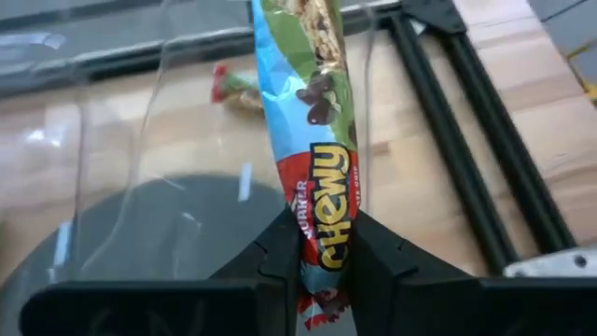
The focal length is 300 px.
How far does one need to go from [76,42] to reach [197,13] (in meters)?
0.144

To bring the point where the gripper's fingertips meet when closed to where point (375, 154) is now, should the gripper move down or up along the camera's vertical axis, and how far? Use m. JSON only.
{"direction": "up", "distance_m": 0.031}

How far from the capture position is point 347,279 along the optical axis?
8.6cm

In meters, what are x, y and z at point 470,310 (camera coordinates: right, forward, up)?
(0.021, 0.037, -0.018)

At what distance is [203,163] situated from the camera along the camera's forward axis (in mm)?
306

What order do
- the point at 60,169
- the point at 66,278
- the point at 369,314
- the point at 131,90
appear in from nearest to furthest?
the point at 369,314 < the point at 66,278 < the point at 60,169 < the point at 131,90

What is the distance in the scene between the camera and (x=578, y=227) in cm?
27.3

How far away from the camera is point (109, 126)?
0.323m

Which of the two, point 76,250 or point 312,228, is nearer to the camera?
point 312,228

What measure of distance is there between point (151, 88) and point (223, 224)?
178mm

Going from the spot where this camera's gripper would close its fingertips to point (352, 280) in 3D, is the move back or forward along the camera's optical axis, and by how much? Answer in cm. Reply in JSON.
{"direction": "back", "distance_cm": 2.3}

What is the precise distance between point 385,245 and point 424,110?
285mm

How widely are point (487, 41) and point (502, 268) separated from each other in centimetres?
24.6

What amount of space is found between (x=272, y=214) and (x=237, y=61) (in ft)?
0.595

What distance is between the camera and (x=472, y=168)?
0.283 meters

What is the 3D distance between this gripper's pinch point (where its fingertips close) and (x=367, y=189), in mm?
195

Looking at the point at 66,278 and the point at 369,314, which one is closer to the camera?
the point at 369,314

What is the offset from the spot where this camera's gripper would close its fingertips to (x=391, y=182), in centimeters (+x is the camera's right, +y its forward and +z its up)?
(8.2, 18.7, 0.3)

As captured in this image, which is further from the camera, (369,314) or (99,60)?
(99,60)

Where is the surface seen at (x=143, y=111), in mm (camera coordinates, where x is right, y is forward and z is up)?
(-167, 328, 60)

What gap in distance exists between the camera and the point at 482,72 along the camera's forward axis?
0.314 metres

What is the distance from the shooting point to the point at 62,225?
0.289 m

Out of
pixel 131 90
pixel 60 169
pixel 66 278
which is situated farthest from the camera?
pixel 131 90

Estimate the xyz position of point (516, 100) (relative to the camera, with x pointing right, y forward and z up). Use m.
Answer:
(0.229, 0.313, 0.069)

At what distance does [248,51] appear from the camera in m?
0.348

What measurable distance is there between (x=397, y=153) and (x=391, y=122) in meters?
0.035

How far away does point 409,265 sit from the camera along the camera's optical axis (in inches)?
2.46
